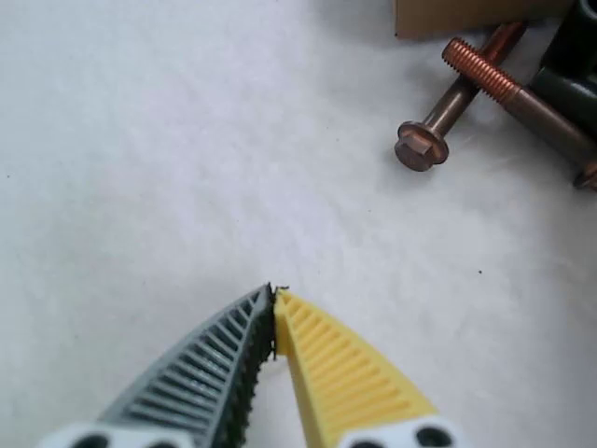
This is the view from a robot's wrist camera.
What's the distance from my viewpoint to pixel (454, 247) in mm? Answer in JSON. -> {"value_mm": 151}
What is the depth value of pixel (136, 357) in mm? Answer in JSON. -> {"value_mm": 161}
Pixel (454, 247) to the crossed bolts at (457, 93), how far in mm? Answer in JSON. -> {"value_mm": 56}
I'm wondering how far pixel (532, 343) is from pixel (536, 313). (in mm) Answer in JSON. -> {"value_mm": 10}
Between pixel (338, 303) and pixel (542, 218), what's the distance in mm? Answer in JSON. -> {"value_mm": 78}
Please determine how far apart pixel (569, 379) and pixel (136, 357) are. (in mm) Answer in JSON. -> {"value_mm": 150}
